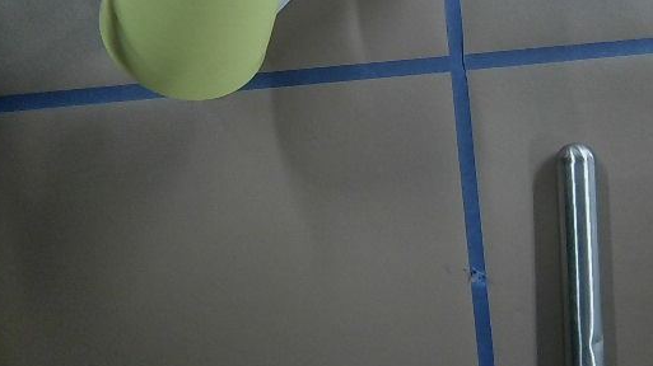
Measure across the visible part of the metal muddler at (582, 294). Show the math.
True size ≈ 2.1 cm
Endpoints: (564, 295), (600, 294)
Size in pixels = √((600 − 564)² + (295 − 294)²) = 36 px
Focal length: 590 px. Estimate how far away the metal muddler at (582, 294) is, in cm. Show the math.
Depth = focal length × true size ÷ size in pixels = 590 × 2.1 ÷ 36 = 34.4 cm
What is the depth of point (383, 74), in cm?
36.4
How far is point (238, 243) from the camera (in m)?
0.36
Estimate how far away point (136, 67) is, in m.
0.26
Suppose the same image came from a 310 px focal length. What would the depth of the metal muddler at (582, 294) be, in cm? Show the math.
Depth = focal length × true size ÷ size in pixels = 310 × 2.1 ÷ 36 = 18.1 cm
